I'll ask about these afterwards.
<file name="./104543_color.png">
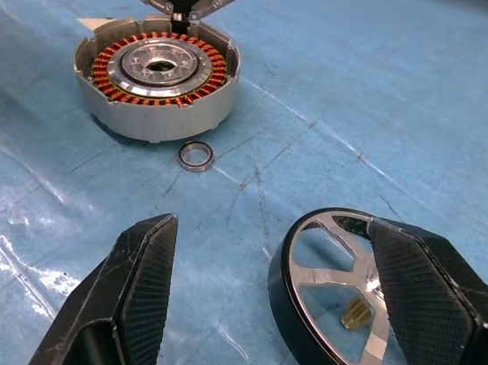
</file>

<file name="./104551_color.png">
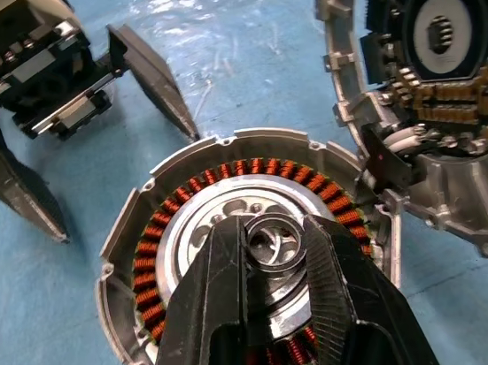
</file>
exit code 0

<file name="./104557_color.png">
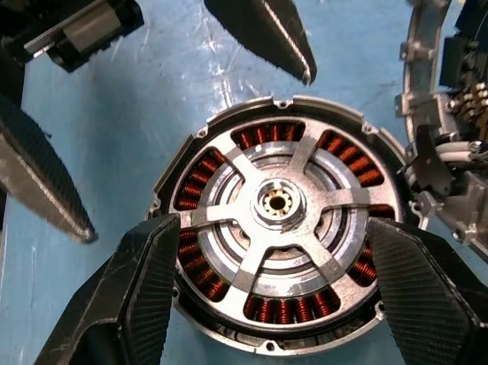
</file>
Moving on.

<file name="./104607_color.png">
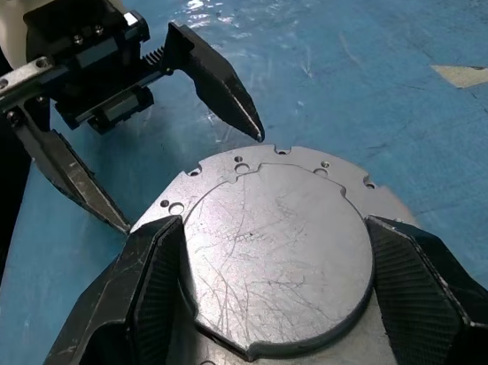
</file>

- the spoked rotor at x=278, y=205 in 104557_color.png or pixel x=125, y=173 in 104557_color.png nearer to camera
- the spoked rotor at x=278, y=205 in 104557_color.png
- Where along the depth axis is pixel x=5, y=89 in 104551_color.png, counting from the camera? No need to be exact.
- 16 centimeters
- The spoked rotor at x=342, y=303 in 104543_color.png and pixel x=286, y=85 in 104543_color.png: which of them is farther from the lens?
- pixel x=286, y=85 in 104543_color.png
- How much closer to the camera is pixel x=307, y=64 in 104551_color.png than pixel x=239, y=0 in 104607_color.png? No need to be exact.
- 13 centimeters
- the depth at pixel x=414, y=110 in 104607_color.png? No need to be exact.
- 20 centimeters
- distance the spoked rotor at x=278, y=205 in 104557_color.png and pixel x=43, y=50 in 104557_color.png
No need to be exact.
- 9 centimeters
